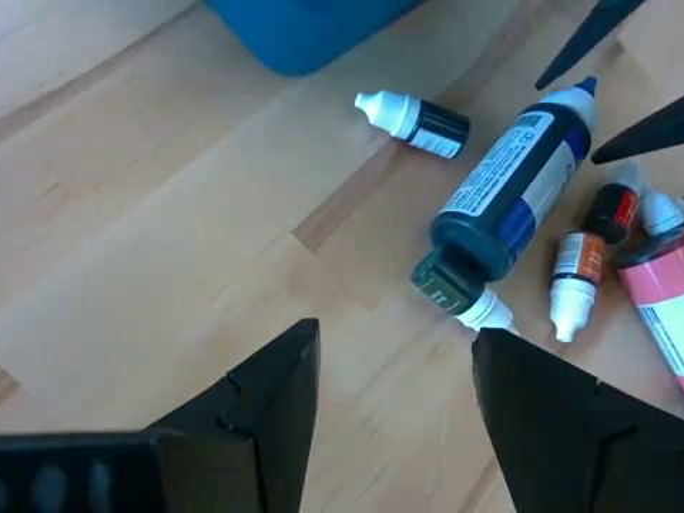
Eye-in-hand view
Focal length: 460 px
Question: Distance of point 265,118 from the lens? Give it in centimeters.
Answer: About 18.6 cm

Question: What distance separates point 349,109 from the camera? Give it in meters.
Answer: About 0.198 m

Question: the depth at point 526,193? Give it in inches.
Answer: About 6.8 in

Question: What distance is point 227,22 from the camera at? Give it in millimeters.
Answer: About 175 mm

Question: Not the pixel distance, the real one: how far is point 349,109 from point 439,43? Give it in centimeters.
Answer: About 6.3 cm

